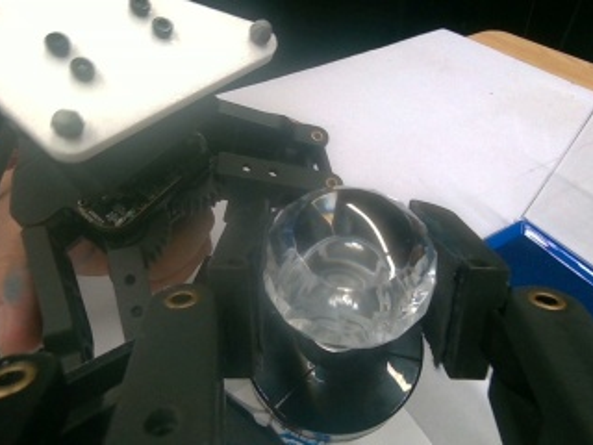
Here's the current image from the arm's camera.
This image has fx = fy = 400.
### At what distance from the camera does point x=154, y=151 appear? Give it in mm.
about 141 mm

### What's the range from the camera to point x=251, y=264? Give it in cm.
about 8.0 cm

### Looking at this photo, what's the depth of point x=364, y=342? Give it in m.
about 0.072 m

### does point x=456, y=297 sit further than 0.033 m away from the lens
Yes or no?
yes

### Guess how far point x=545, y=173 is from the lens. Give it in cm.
about 31.1 cm

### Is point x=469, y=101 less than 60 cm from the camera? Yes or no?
yes

